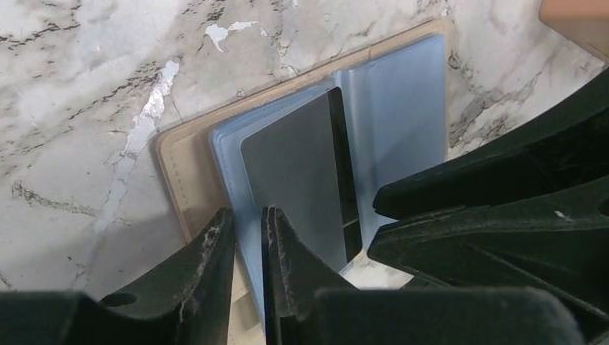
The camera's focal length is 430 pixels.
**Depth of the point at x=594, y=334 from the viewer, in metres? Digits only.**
0.150

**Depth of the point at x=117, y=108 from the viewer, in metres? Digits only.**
0.128

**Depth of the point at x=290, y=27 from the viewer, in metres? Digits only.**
0.162

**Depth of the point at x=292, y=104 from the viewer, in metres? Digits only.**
0.166

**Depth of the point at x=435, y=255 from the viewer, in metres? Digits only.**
0.163

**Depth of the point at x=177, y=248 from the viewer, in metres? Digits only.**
0.155

